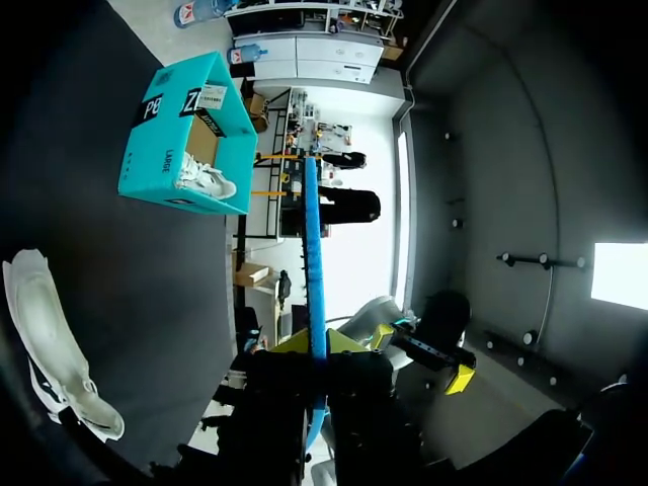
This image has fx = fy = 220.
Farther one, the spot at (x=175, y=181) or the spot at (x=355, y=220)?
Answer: the spot at (x=355, y=220)
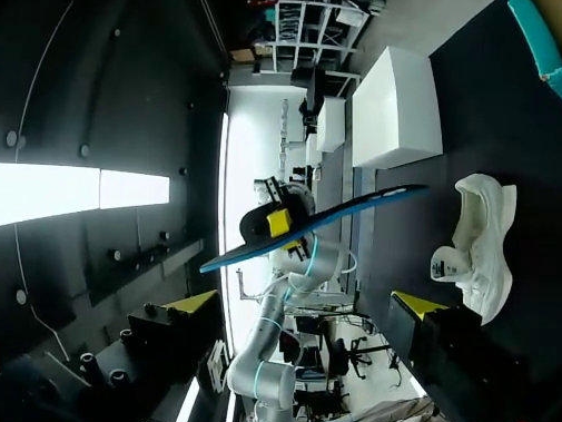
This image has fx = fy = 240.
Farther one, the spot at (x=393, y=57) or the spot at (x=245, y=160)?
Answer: the spot at (x=245, y=160)
